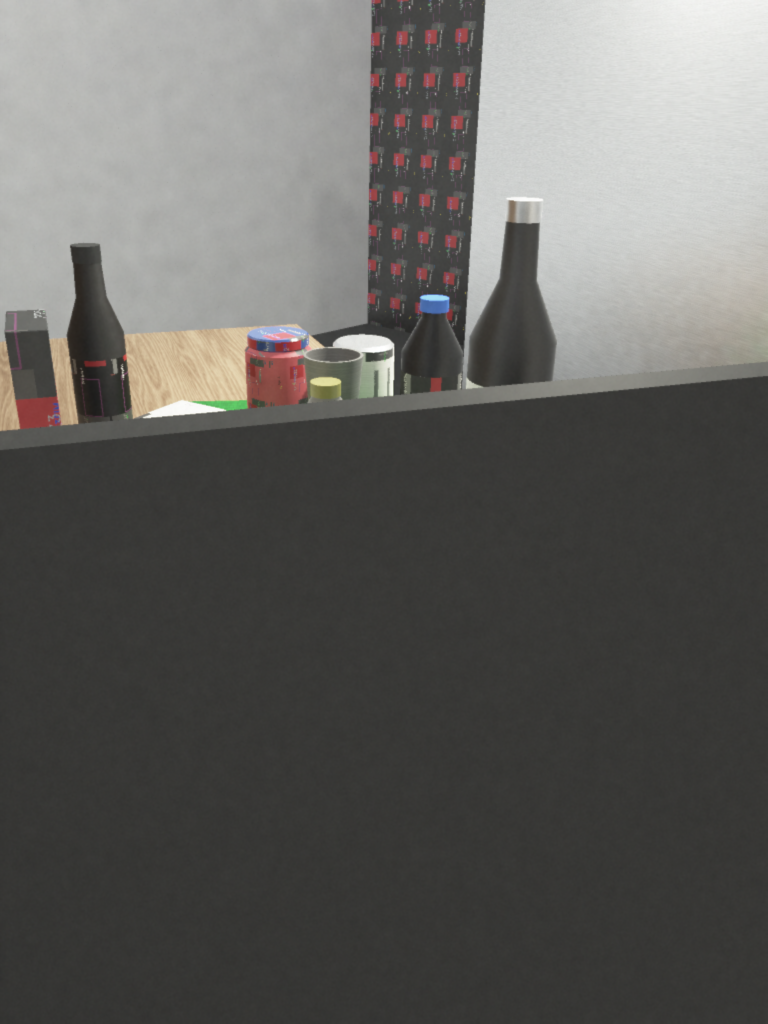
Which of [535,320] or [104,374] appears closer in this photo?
[535,320]

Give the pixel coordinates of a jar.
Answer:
(276,366)

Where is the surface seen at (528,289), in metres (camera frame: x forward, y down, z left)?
(0.725, -0.185, -0.120)

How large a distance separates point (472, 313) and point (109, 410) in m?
0.940

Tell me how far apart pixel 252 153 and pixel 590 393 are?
392.5 cm

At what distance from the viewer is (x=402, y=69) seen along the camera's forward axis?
4138 mm

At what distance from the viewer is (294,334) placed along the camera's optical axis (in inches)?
41.65

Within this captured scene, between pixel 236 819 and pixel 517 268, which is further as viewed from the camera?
pixel 517 268

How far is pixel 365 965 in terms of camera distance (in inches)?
18.13

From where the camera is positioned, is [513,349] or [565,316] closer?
[513,349]

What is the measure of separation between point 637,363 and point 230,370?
0.602 m

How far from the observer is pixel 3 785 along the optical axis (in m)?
0.341

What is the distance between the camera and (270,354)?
40.76 inches

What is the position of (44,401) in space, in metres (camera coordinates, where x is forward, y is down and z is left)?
(0.808, -0.103, 0.315)

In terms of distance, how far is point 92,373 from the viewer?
36.85 inches

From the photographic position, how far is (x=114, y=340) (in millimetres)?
934

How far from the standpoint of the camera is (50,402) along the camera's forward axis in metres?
0.811

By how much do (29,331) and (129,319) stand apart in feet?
10.115
